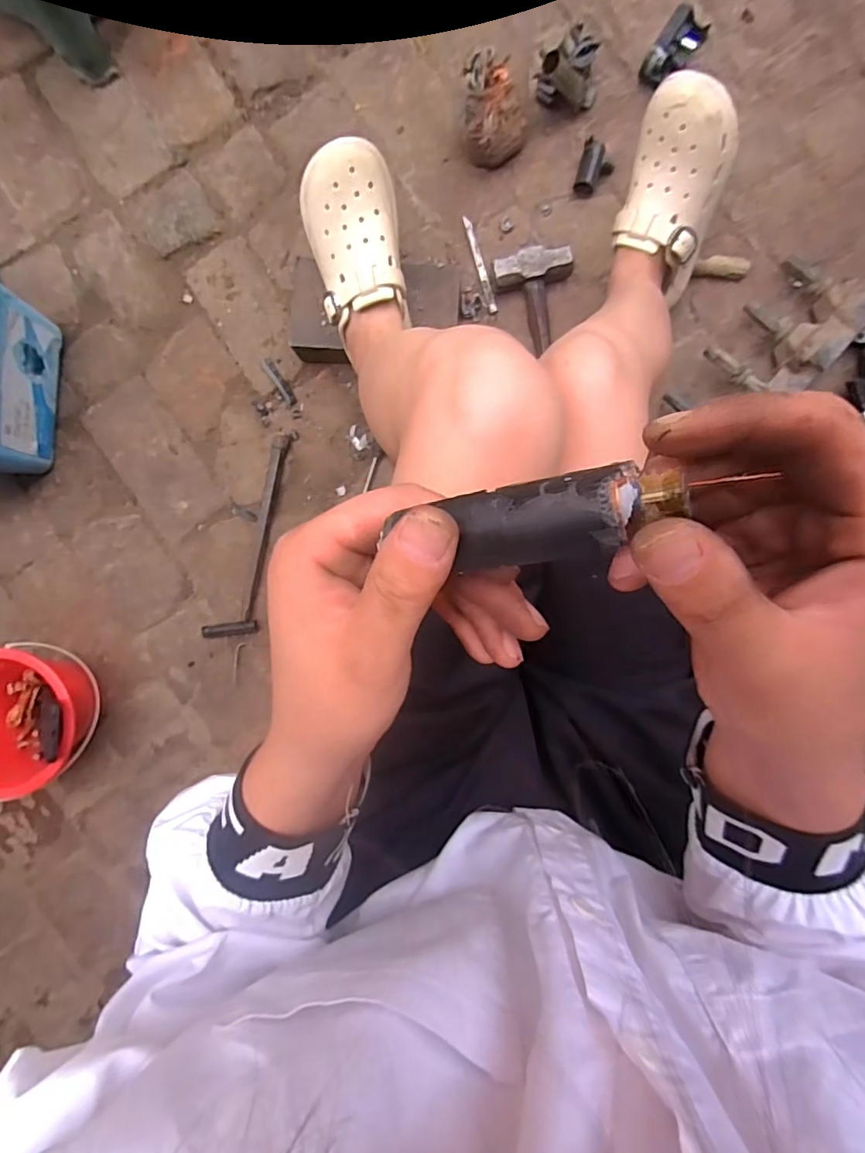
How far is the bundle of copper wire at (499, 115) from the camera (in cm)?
72.1
